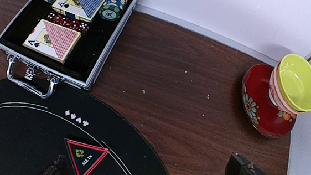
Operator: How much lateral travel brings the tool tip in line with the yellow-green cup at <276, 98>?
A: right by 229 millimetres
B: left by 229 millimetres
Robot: A
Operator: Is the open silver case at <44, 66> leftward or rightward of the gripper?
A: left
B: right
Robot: A
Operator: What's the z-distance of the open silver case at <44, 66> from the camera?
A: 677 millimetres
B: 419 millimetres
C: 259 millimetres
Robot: C
